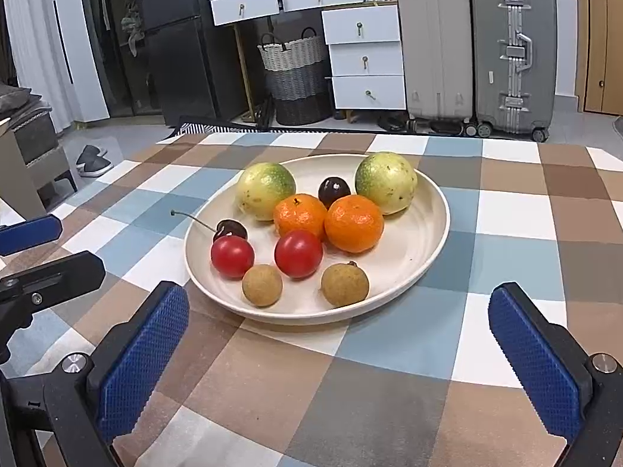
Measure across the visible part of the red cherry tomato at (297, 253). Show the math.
True size: about 3.3 cm
Endpoints: (287, 275), (309, 231)
Size in the image = sqrt((309 - 287)^2 + (275 - 231)^2) = 49 px
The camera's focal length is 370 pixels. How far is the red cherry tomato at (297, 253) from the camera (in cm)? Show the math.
Depth = focal length * true size / size in the image = 370 * 3.3 / 49 = 24.9 cm
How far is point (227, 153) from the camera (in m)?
0.48
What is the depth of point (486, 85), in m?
1.46
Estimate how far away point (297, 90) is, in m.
1.87
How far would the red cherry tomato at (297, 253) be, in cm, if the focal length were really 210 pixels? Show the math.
Depth = focal length * true size / size in the image = 210 * 3.3 / 49 = 14.1 cm
